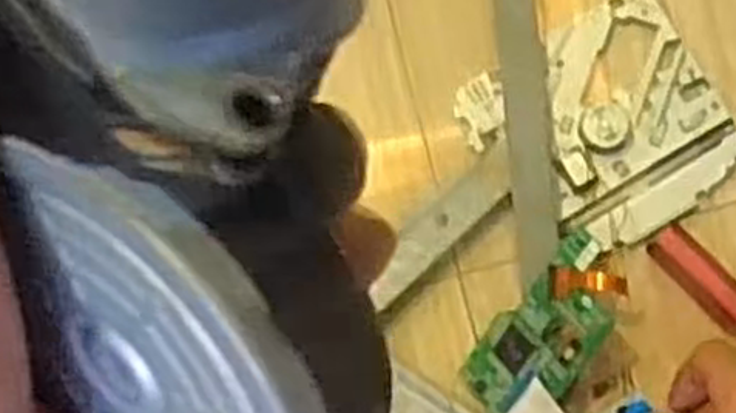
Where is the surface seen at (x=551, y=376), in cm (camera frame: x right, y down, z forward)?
(8.9, 8.2, 55.4)

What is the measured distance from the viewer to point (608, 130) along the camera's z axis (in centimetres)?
58.9

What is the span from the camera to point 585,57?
0.61 meters

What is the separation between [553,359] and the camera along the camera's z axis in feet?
1.82

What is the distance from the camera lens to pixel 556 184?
1.948 ft

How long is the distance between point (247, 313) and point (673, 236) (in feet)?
1.66

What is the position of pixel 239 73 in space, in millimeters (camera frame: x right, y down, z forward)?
(-11, -12, 107)

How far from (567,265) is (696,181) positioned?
0.10 m

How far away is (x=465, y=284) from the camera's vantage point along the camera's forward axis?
613 mm

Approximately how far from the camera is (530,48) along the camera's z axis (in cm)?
60.3

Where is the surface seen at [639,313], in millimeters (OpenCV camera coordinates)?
(141, 55, 593)

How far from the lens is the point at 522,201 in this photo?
59.2 centimetres

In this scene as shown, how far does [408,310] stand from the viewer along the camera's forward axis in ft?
1.98

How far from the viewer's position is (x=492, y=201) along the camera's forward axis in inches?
23.32

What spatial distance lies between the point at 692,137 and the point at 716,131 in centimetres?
1.3

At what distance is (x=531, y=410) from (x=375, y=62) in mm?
204

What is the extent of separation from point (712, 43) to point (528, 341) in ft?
0.61
